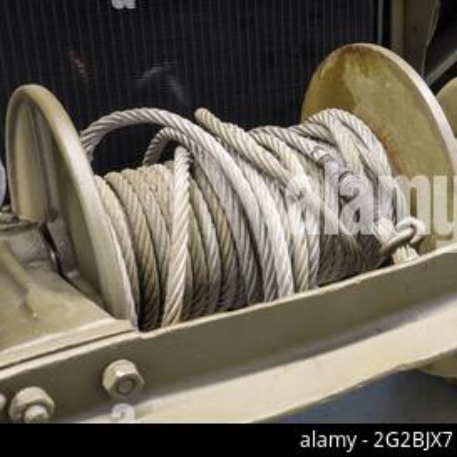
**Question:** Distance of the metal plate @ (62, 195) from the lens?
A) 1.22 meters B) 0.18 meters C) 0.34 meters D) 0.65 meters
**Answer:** A)

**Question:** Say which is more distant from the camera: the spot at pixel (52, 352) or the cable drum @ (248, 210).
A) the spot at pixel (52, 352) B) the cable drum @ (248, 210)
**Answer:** B)

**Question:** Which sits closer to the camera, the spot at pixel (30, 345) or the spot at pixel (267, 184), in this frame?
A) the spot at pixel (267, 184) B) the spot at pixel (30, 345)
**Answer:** B)

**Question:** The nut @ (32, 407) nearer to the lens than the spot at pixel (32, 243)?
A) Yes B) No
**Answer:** A)

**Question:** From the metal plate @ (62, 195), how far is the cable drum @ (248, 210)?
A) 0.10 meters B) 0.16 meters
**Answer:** B)

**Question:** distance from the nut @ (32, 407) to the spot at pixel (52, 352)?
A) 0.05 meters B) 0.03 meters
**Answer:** A)

